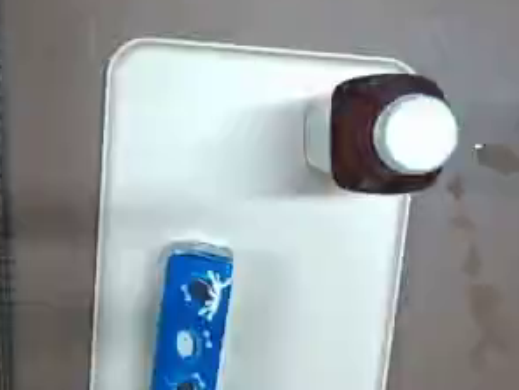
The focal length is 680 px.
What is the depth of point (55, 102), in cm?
58.0
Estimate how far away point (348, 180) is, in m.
0.402
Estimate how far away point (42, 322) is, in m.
0.615
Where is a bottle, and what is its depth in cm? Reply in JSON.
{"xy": [381, 134], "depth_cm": 34.0}
